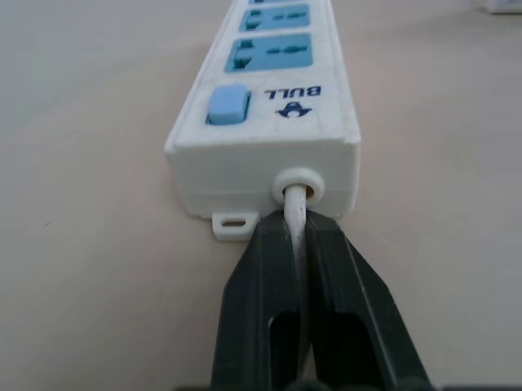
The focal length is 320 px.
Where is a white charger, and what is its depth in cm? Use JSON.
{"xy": [265, 125], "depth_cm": 9.1}
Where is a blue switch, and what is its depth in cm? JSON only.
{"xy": [229, 101], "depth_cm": 9.6}
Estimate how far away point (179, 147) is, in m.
0.092
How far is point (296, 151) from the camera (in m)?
0.089
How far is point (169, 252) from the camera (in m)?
0.108
